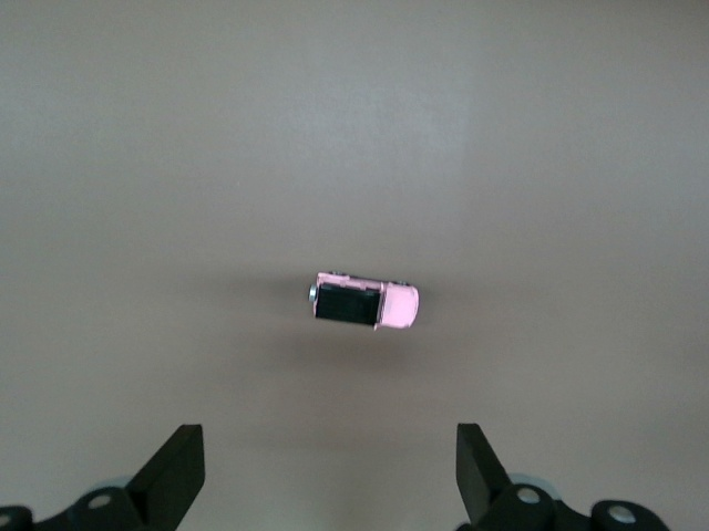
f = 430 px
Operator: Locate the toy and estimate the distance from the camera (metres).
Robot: (366, 302), 0.494 m
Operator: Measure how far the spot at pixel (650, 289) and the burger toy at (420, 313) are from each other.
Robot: Can't see any burger toy.
